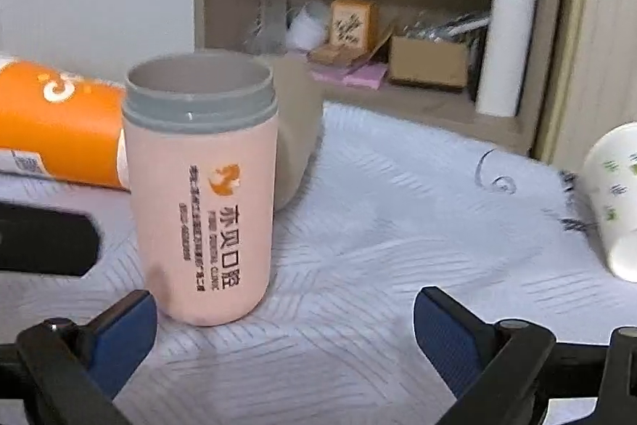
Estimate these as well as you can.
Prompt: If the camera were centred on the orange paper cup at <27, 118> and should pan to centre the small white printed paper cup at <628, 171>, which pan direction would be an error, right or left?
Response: left

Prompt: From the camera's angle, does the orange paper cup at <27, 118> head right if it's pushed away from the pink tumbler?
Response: no

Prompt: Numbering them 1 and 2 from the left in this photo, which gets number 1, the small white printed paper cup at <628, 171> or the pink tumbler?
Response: the pink tumbler

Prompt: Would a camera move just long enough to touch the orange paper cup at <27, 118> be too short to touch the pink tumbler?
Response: no

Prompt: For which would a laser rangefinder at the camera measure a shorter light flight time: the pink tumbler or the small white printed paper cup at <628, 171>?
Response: the pink tumbler

